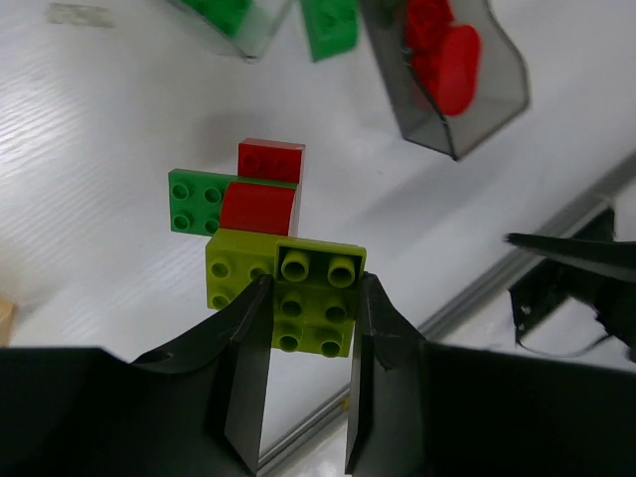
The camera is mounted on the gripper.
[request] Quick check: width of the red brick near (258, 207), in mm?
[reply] 30mm
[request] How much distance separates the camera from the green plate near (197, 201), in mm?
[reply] 187mm
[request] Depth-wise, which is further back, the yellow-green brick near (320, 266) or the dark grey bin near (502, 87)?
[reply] the dark grey bin
